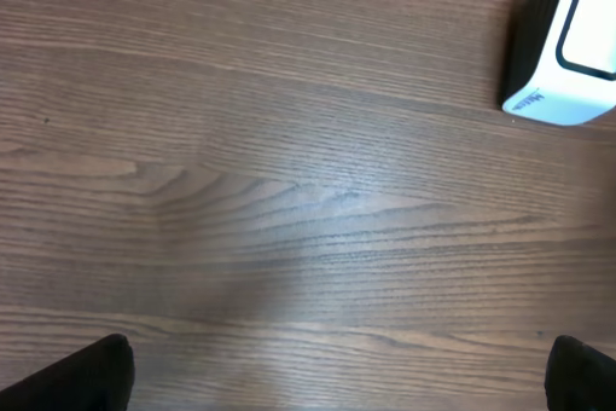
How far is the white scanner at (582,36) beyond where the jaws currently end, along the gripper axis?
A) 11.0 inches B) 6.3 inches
A
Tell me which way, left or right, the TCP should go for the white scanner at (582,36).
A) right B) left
A
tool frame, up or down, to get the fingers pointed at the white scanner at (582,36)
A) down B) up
B
